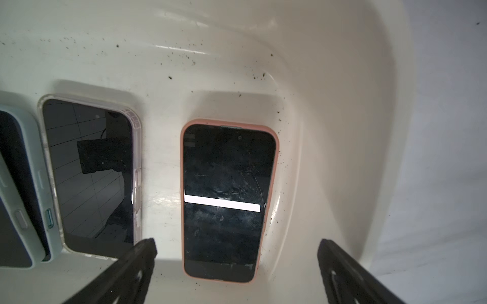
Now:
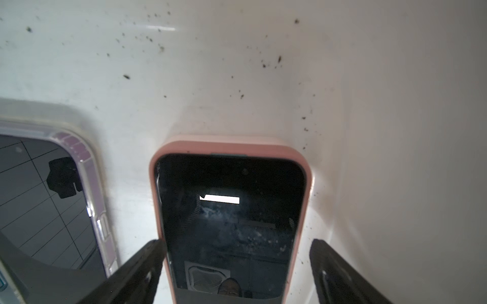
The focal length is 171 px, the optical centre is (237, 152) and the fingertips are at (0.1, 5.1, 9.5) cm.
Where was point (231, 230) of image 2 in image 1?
[228, 179]
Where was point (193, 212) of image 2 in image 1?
[204, 166]
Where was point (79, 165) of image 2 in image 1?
[133, 130]
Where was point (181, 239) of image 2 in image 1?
[194, 187]
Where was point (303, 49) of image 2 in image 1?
[277, 70]
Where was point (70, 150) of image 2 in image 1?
[130, 119]
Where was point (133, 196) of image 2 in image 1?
[160, 160]
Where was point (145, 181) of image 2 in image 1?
[170, 148]
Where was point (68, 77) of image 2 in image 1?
[134, 75]
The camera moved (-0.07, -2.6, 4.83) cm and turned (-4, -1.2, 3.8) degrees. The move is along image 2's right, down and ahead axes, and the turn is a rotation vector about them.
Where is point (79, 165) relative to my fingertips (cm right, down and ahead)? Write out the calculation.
Match in image 1: (133, 130)
Lens distortion: small
With the camera's turn undone = (133, 130) rotated by (4, 1.2, -3.8) degrees = (135, 125)
Shift in x = 135 - 79 = 56 px
Pixels from centre = 135 - 237 = -102 px
Depth = (focal length * move right - pixels from centre * move ahead) / shift = (171 * (-0.07) - (-102) * 4.83) / 56 = (-11.97 - (-492.66)) / 56 = 480.69 / 56 = 8.6 cm
Right of the camera = (x - centre x) * depth / focal length = (79 - 237) * 8.6 / 171 = -7.9 cm
Down from the camera = (y - centre y) * depth / focal length = (165 - 152) * 8.6 / 171 = 0.7 cm
From the fingertips = (right, down, depth) - fingertips = (-7.9, 0.7, 8.6) - (0.1, 5.1, 9.5) = (-8.0, -4.4, -0.9) cm
Between the fingers? no
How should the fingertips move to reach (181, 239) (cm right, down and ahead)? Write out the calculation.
Match in image 1: (194, 187)
Lens distortion: small
With the camera's turn undone = (194, 187) rotated by (4, 1.2, -3.8) degrees = (200, 177)
Shift in y = 177 - 239 = -62 px
Pixels from centre = 177 - 152 = 25 px
Depth = (focal length * move down - pixels from centre * move ahead) / shift = (171 * (-2.6) - 25 * 4.83) / (-62) = (-444.6 - 120.75) / (-62) = -565.35 / (-62) = 9.1 cm
Right of the camera ~ -3.0 cm
Down from the camera ~ 4.4 cm
From the fingertips = (right, down, depth) - fingertips = (-3.0, 4.4, 9.1) - (0.1, 5.1, 9.5) = (-3.1, -0.7, -0.4) cm
Between the fingers? maybe
